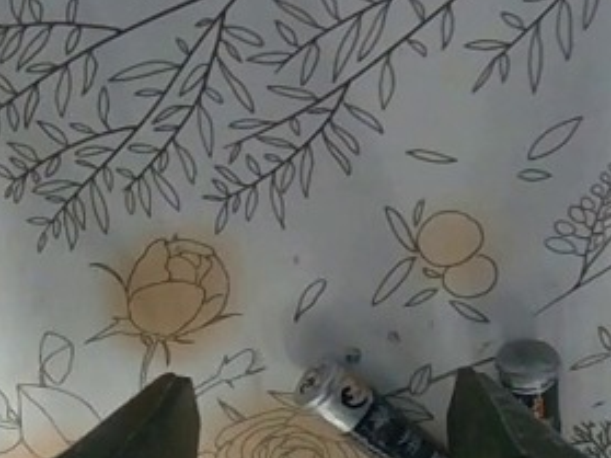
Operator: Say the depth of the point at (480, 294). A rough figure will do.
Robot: roughly 15 centimetres
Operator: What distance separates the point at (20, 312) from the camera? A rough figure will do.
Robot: roughly 16 centimetres
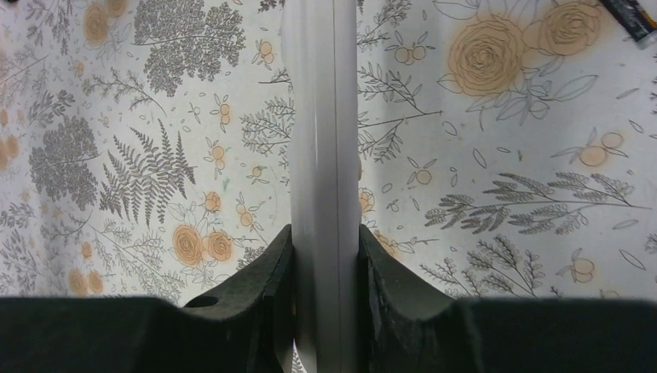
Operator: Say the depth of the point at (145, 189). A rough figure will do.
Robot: roughly 36 centimetres
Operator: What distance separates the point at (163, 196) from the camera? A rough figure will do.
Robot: roughly 35 centimetres
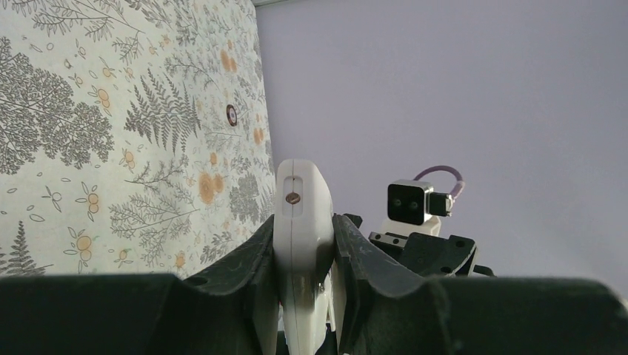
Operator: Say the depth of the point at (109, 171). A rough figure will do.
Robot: roughly 28 centimetres
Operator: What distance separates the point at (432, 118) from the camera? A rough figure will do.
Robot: roughly 79 centimetres
